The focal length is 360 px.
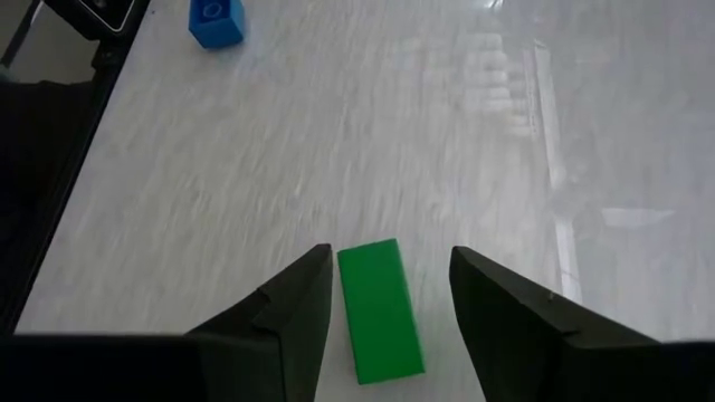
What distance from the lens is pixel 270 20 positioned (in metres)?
0.265

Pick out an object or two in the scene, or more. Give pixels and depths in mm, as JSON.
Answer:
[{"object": "blue block", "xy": [215, 22], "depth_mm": 239}, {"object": "green block", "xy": [380, 310], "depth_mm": 164}]

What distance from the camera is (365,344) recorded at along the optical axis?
0.160 m

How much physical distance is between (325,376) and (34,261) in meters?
0.202

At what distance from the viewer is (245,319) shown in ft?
0.203

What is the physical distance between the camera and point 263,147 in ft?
0.743

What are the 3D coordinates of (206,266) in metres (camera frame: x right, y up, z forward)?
(-0.086, -0.037, 0.205)

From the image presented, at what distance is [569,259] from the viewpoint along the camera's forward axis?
0.170 m

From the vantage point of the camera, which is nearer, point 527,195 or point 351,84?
point 527,195

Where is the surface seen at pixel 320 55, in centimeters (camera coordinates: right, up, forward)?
(-2.6, 9.8, 24.4)

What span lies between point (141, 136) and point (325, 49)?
0.462 feet

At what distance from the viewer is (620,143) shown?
0.185 m

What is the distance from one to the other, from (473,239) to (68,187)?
0.263 m

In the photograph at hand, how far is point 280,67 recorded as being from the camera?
0.247m

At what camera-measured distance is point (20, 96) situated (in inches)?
11.11

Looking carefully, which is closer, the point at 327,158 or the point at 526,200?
the point at 526,200

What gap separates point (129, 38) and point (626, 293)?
364 mm

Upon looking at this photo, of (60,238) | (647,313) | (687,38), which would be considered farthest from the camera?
(60,238)
